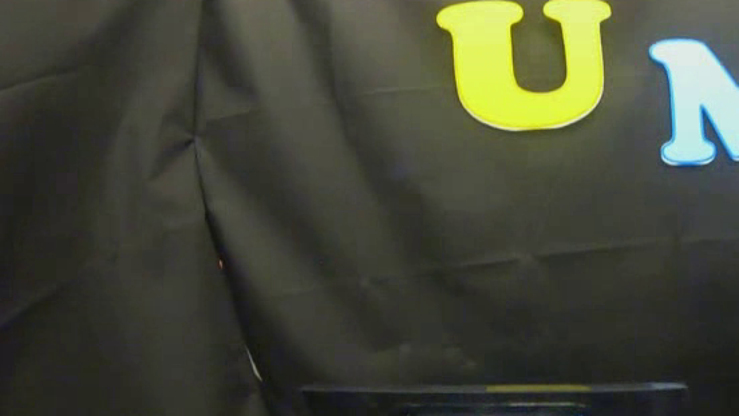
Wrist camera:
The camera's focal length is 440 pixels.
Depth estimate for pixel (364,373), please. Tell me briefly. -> 33.3 in.
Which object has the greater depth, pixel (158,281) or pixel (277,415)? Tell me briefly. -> My answer is pixel (277,415).
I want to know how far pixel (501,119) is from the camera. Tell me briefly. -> The camera is 31.0 in from pixel (501,119).
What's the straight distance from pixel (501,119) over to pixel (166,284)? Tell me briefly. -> Just about 26.9 in.
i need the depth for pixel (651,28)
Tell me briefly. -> Depth: 26.5 in.
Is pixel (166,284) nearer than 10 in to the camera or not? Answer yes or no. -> no
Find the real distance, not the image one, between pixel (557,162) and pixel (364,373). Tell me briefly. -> I'd say 24.3 in.
